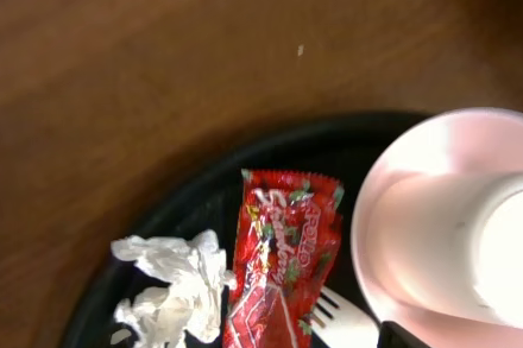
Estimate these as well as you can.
Prompt: Moving the red wrapper at (273, 289) only sideways to close the gap with the small white cup at (516, 250), does it go right or left?
Response: right

Prompt: If the image is given a quarter turn clockwise, would the small white cup at (516, 250) end up above or below the red wrapper at (273, 289)?
Response: below

Prompt: If the gripper always grabs whichever remaining object is closest to the camera, would it grab the small white cup at (516, 250) earlier than the red wrapper at (273, 289)?
Response: yes

